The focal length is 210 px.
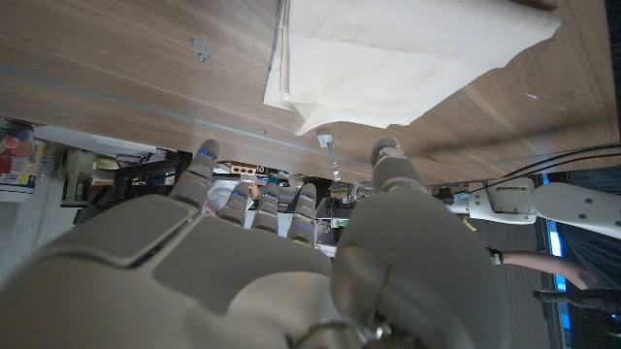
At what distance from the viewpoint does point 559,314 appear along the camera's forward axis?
1409 millimetres

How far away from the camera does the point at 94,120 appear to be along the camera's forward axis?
455mm

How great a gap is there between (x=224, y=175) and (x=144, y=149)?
1.473 ft

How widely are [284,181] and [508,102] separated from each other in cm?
100.6

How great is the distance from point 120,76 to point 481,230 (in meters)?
2.36

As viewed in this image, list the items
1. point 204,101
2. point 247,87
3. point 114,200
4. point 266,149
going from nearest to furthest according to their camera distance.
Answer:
point 247,87, point 204,101, point 266,149, point 114,200

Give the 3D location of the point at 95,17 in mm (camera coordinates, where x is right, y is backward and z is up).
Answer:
(-211, -216, 150)

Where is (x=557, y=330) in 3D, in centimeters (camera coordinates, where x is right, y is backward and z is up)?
(163.3, -140.1, -90.4)

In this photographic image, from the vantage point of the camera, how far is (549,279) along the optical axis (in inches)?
58.23

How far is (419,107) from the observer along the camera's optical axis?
330 millimetres

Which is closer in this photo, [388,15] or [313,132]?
[388,15]

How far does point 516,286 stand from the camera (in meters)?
1.55

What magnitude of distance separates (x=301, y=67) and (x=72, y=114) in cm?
50.2

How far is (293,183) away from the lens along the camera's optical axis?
1.31 m

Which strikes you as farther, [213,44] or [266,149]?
[266,149]

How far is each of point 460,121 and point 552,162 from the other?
0.41 meters

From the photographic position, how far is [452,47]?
0.688 ft

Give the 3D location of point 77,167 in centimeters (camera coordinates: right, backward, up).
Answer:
(-93.4, -87.7, 4.7)

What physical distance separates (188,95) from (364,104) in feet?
0.91

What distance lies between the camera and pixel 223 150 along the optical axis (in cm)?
60.8

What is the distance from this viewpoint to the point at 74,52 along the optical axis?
0.866ft

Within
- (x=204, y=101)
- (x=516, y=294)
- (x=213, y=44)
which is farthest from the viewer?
(x=516, y=294)

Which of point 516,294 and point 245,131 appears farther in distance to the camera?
point 516,294
